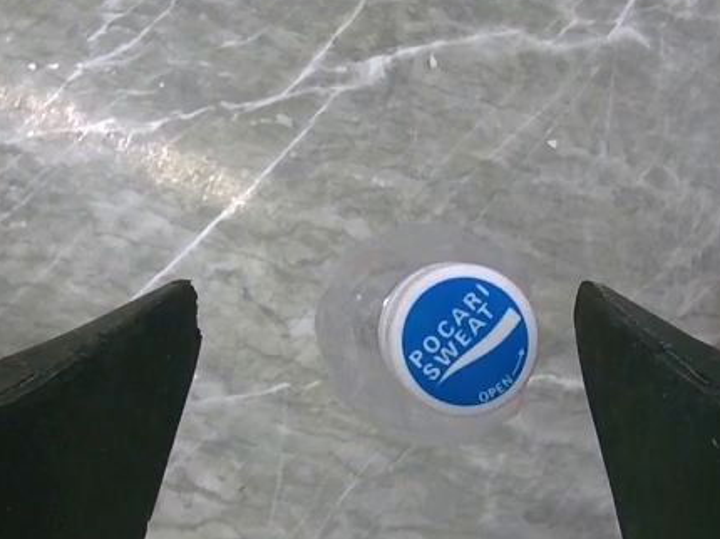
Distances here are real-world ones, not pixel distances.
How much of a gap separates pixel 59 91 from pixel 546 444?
0.306 meters

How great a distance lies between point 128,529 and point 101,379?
0.030 m

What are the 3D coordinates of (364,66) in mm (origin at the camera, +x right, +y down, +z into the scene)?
(2, -107, 340)

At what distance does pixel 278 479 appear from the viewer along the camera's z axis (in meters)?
0.333

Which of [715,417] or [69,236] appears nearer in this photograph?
[715,417]

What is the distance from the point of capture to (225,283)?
337 millimetres

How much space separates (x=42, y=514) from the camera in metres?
0.094

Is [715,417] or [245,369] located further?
[245,369]

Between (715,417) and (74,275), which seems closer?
(715,417)

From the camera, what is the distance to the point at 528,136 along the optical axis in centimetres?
33.8

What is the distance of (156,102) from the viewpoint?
340mm

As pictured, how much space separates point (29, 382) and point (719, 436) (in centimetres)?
8.9

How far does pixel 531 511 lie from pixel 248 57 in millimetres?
272

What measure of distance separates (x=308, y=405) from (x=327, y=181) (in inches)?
4.43

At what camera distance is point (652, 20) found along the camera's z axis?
1.113ft

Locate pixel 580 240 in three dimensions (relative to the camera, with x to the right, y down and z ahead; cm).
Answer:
(11.5, -1.5, 33.6)

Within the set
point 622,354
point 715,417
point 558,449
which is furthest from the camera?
point 558,449

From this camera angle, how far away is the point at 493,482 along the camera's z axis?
0.332m

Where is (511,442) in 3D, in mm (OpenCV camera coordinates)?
(76, 87, 333)

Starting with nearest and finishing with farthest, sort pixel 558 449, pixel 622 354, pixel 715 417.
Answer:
1. pixel 715 417
2. pixel 622 354
3. pixel 558 449

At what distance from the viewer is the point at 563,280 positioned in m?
0.335

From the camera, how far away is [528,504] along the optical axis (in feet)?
1.089
